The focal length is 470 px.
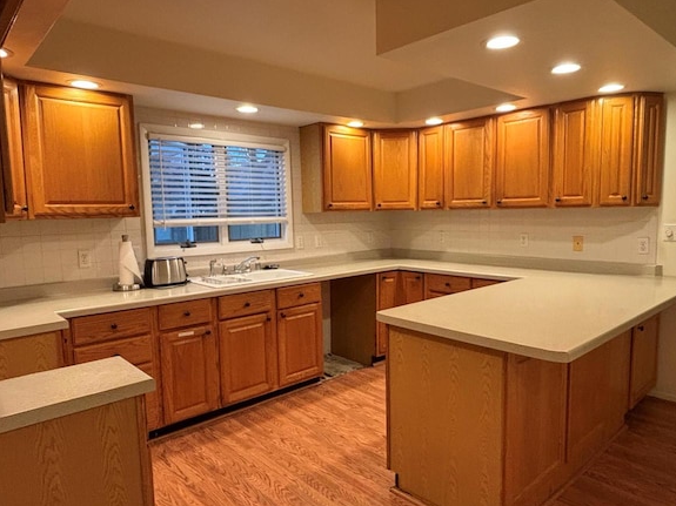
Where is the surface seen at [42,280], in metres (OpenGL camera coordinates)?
(-1.81, -0.17, -2.87)

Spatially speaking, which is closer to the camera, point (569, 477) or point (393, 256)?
point (569, 477)

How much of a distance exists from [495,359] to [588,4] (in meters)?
1.32

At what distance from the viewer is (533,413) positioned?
1.99 meters

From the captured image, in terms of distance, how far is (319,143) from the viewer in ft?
13.0

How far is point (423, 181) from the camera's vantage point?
4.23 meters

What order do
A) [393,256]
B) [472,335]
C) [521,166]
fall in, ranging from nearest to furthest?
[472,335], [521,166], [393,256]

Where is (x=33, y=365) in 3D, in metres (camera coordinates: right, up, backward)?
(-1.46, -0.54, -2.24)

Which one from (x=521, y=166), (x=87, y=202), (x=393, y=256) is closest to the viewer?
(x=87, y=202)

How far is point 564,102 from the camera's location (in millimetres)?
3288

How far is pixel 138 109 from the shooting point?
10.6 ft

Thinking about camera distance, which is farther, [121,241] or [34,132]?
[121,241]

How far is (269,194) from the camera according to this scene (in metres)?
4.03

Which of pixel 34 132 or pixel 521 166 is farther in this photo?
pixel 521 166

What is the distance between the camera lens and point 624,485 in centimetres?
230

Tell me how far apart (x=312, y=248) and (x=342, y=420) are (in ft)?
5.56

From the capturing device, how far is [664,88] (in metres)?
2.97

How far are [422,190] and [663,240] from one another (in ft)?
6.06

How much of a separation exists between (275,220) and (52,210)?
178 centimetres

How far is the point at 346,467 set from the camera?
250cm

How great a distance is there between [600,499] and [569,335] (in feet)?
3.22

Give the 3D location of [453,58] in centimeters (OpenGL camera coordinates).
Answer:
(53, 91, -219)

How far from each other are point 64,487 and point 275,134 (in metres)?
3.26
